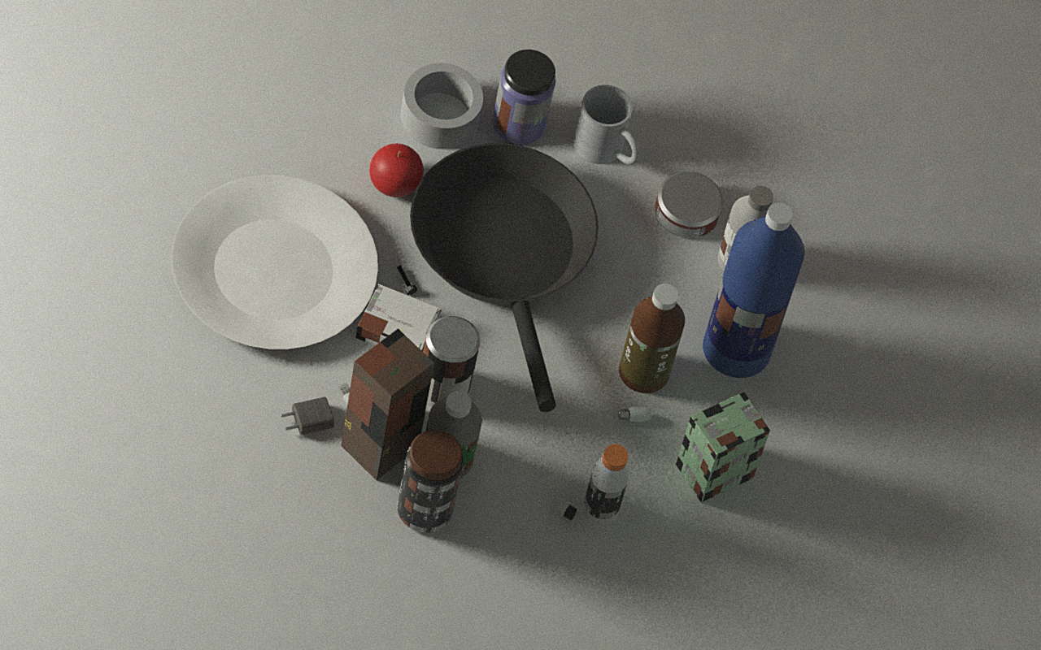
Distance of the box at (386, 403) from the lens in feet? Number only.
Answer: 14.9
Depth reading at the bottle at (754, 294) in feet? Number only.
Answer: 15.3
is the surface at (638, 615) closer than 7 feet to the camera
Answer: no
